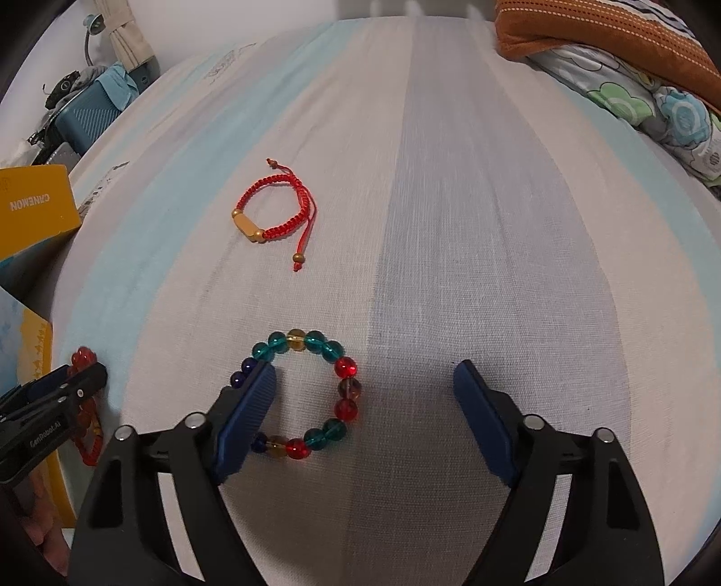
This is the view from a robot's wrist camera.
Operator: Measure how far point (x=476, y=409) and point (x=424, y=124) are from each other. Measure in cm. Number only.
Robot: 24.8
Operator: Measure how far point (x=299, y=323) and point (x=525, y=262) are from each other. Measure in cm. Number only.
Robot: 12.9
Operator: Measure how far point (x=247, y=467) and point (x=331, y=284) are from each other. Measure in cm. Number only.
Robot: 10.3
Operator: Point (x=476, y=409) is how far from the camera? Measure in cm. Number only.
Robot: 8.3
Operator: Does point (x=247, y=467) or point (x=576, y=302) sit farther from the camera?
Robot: point (x=576, y=302)
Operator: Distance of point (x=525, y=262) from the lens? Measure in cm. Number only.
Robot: 14.1
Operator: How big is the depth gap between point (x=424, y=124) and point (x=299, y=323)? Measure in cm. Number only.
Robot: 9.2
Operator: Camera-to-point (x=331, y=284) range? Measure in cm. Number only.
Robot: 14.4
